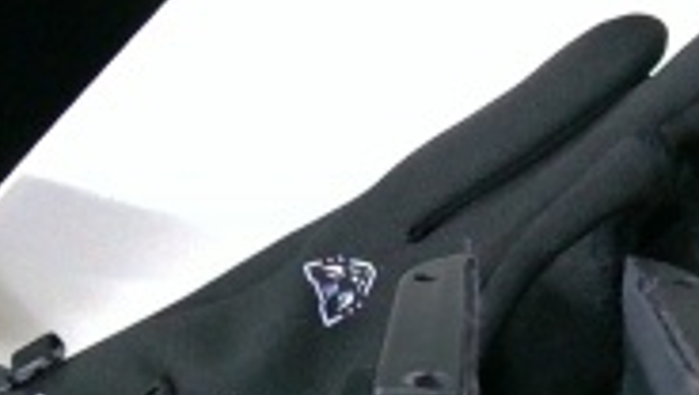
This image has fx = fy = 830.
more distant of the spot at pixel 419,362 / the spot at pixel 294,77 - The spot at pixel 294,77
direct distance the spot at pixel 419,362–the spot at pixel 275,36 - 210mm
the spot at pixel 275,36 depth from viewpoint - 274mm
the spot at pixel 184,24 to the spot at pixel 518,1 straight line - 116mm
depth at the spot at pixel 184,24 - 263mm
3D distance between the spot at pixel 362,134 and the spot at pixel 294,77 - 37mm
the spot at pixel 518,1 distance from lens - 296mm
